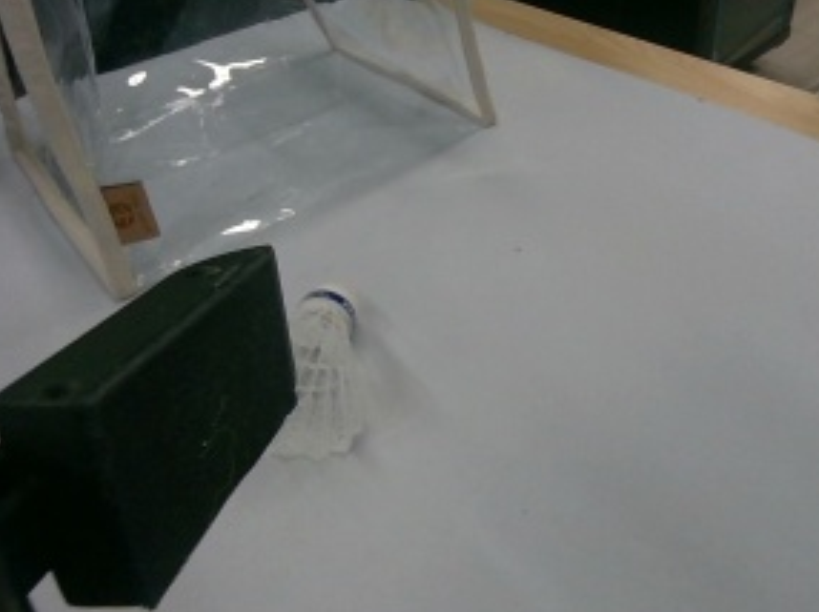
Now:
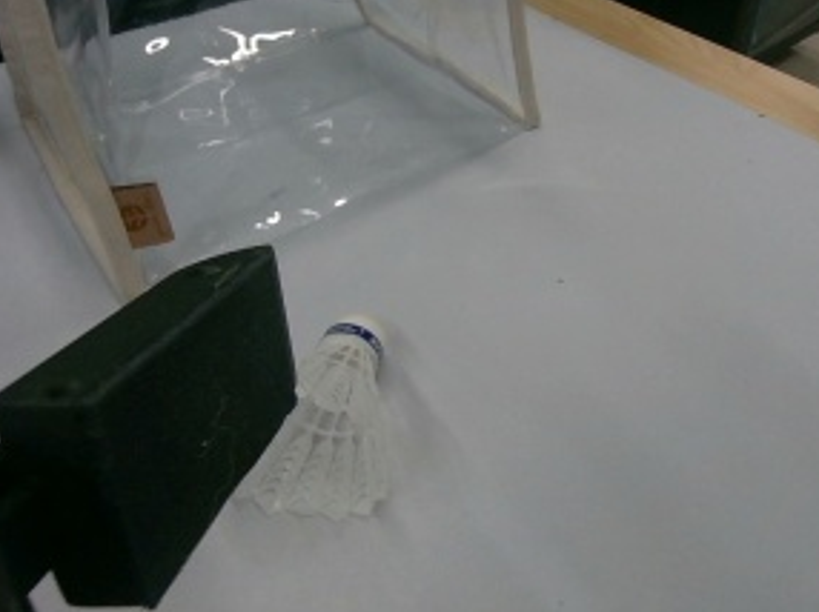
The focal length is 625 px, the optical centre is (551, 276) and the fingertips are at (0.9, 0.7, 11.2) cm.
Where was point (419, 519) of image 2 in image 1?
[393, 452]
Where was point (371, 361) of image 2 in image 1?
[344, 322]
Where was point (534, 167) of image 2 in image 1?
[492, 158]
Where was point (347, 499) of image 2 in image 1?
[327, 441]
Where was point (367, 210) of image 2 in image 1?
[340, 204]
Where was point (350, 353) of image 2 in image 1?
[325, 313]
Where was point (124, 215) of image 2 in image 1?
[113, 213]
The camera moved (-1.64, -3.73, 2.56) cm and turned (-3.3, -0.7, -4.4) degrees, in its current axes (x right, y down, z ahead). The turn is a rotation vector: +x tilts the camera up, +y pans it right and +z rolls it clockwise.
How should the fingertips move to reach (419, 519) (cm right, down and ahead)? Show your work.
In image 1: (393, 452)
Lens distortion: small
With the camera's turn undone = (393, 452) rotated by (3.3, 0.7, 4.4) degrees = (392, 401)
Parallax in y = 401 - 519 = -118 px
Pixels from centre = 401 - 276 = 125 px
Depth = (focal length * move down - pixels from centre * move ahead) / parallax = (625 * (-3.73) - 125 * 2.56) / (-118) = (-2331.25 - 320) / (-118) = -2651.25 / (-118) = 22.5 cm
Right of the camera = (x - centre x) * depth / focal length = (419 - 551) * 22.5 / 625 = -4.8 cm
Down from the camera = (y - centre y) * depth / focal length = (519 - 276) * 22.5 / 625 = 8.7 cm
Offset = (right, down, depth) - fingertips = (-4.8, 8.7, 22.5) - (0.9, 0.7, 11.2) = (-5.7, 8.0, 11.3) cm
Between the fingers? no
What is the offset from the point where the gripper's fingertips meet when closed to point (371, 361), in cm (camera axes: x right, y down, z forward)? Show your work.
In image 1: (344, 322)
Lens distortion: small
With the camera's turn undone = (344, 322) rotated by (3.3, 0.7, 4.4) degrees = (351, 270)
Parallax in y = 270 - 361 = -91 px
Pixels from centre = 270 - 276 = -6 px
Depth = (focal length * move down - pixels from centre * move ahead) / parallax = (625 * (-3.73) - (-6) * 2.56) / (-91) = (-2331.25 - (-15.36)) / (-91) = -2315.89 / (-91) = 25.4 cm
Right of the camera = (x - centre x) * depth / focal length = (371 - 551) * 25.4 / 625 = -7.3 cm
Down from the camera = (y - centre y) * depth / focal length = (361 - 276) * 25.4 / 625 = 3.5 cm
Offset = (right, down, depth) - fingertips = (-7.3, 3.5, 25.4) - (0.9, 0.7, 11.2) = (-8.2, 2.8, 14.2) cm
Between the fingers? no
